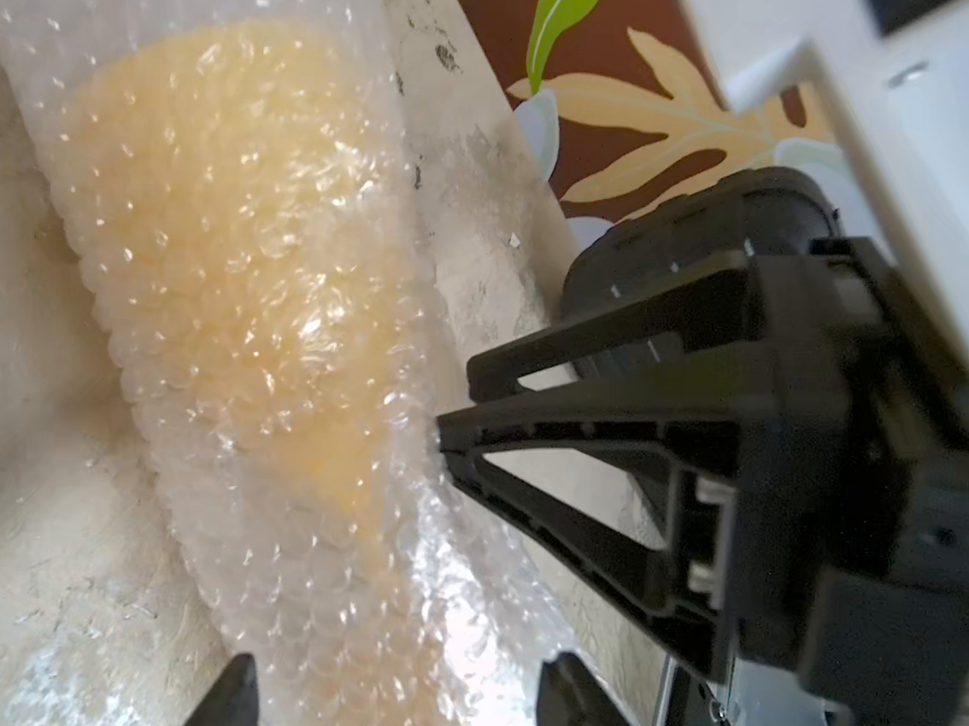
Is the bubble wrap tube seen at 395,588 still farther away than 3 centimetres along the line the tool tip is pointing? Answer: Yes
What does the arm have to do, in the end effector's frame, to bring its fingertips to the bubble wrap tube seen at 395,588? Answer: Left by 0.3 centimetres, down by 3.0 centimetres, forward by 4.7 centimetres
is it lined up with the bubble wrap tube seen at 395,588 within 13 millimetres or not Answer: No
